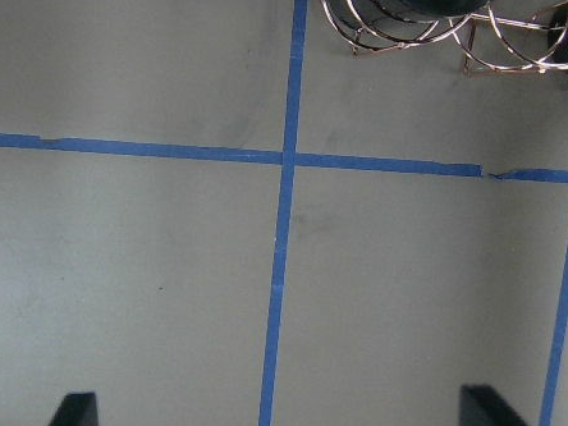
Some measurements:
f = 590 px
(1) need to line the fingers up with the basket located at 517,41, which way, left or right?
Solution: Right, as far as I can tell.
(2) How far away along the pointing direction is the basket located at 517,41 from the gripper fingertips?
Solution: 30.4 cm in the pointing direction.
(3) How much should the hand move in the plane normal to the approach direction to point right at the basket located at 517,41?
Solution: Move the gripper 20.6 cm to the right and 13.9 cm up.
